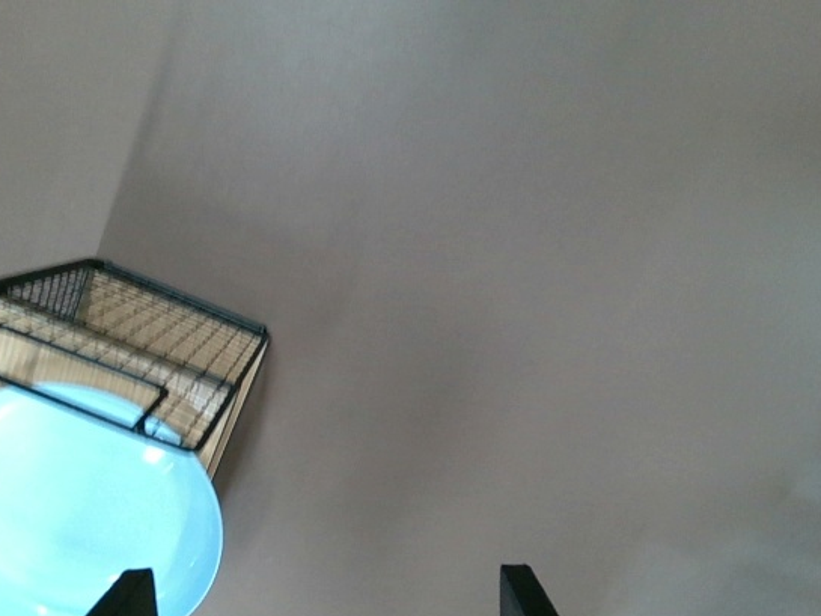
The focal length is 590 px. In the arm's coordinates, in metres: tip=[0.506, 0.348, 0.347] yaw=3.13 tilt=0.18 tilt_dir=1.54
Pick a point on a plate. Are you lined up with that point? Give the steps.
Plate: at (39, 500)
Spot straight below the gripper: (351, 315)
Offset right in the picture: about -0.190 m
Offset up in the picture: about -0.078 m
Picture right, in the arm's axes = (cos(yaw), sin(yaw)) = (cos(3.13), sin(3.13)) = (-1.000, 0.012)
Picture up, in the arm's axes = (-sin(yaw), cos(yaw)) = (-0.012, -1.000)
Move = offset right * picture right + offset up * picture up = -0.190 * (-1.000, 0.012) + (-0.078) * (-0.012, -1.000) = (0.191, 0.076) m
New position = tip + move = (0.506, 0.348) + (0.191, 0.076) = (0.697, 0.424) m
Distance to move = sqrt(0.191^2 + 0.076^2) = 0.206 m
Lined up (within 0.02 m)? 0.206 >= 0.02, so no
